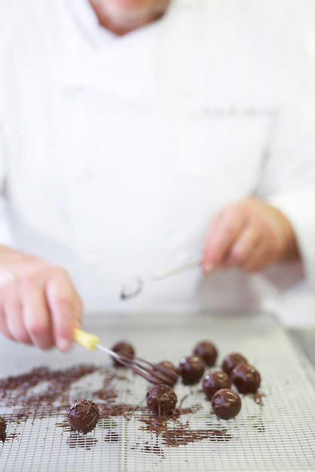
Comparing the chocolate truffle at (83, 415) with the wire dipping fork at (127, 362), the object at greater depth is the wire dipping fork.
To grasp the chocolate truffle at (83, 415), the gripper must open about 2.7 cm.
